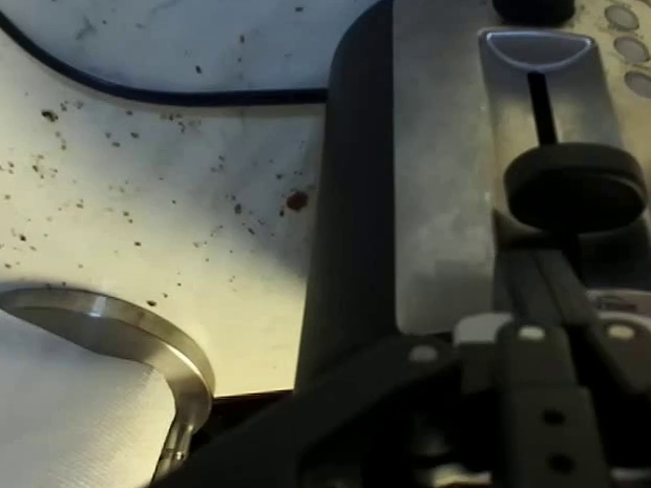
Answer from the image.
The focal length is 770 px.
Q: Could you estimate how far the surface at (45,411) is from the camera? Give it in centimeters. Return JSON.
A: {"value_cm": 45.0}
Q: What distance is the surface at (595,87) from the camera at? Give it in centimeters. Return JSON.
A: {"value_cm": 24.1}
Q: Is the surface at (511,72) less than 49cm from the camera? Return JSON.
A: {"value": true}
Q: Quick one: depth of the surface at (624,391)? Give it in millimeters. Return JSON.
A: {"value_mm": 109}
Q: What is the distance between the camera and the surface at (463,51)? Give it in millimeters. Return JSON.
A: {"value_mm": 253}
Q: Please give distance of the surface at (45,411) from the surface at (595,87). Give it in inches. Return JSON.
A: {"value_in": 13.8}
